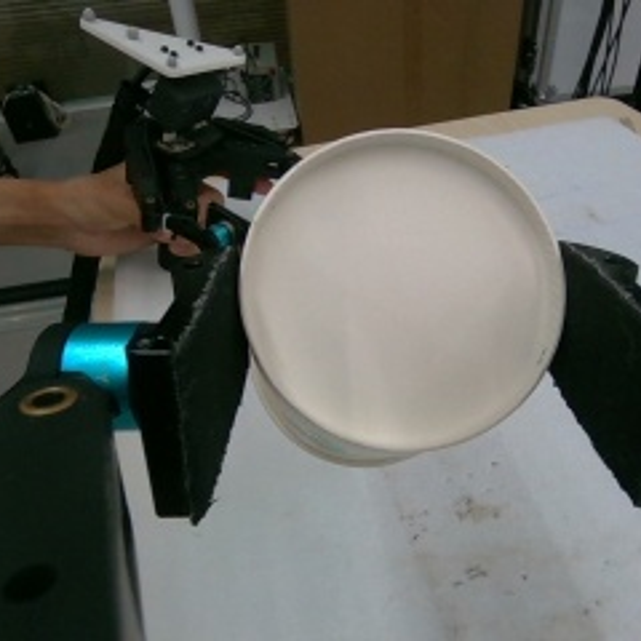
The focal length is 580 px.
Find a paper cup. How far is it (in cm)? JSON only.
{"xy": [404, 276], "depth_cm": 10.2}
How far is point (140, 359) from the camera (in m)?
0.076
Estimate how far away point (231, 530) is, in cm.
27.9
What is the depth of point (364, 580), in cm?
25.6
